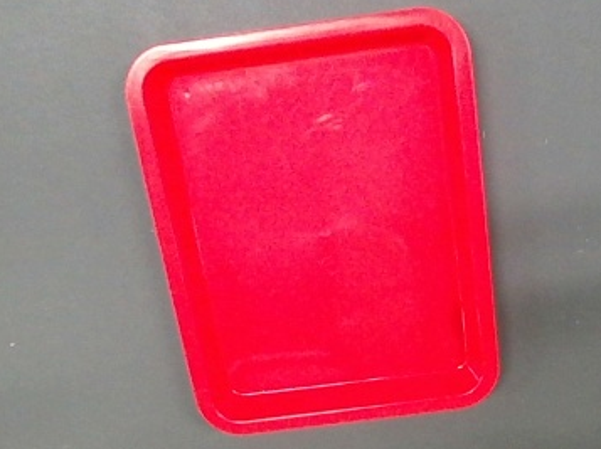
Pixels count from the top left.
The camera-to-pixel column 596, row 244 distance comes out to 53 centimetres.
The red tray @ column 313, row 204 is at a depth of 55 centimetres.
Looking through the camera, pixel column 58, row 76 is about 55 centimetres away.
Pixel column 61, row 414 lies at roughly 62 centimetres from the camera.
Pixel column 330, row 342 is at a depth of 58 centimetres.
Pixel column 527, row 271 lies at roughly 54 centimetres from the camera.
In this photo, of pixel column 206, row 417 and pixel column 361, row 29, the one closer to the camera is pixel column 361, row 29.
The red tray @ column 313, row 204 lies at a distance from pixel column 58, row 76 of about 23 centimetres.
